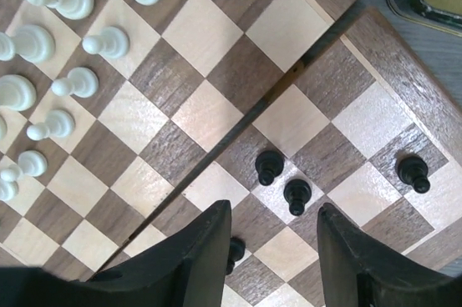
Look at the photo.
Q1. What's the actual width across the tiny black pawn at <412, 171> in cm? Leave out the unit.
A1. 1.4

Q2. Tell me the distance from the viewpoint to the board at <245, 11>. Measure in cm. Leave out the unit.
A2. 17.2

